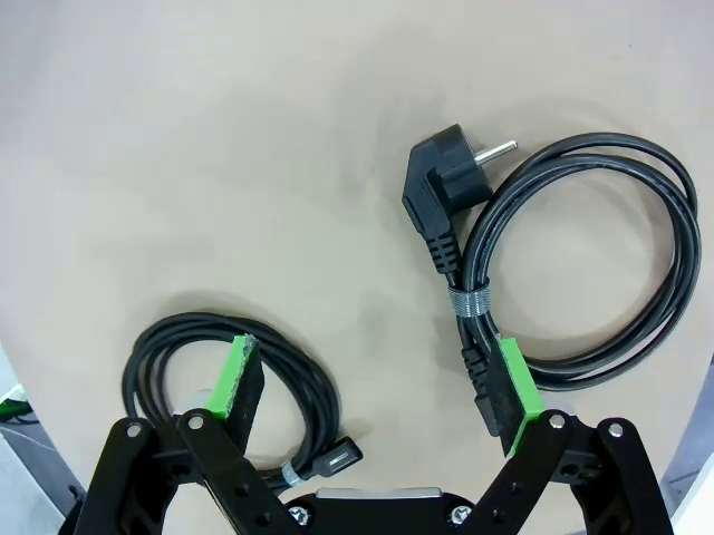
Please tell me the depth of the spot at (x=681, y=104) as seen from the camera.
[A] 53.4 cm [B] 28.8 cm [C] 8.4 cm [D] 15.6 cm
D
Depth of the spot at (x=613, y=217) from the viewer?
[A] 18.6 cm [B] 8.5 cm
A
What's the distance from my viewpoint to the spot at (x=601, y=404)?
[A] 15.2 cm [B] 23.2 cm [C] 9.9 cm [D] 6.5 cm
B
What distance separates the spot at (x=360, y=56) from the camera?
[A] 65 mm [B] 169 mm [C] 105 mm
B
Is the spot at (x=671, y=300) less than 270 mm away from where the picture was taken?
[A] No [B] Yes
B
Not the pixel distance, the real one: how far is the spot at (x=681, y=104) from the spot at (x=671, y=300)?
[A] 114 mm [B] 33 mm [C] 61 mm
A
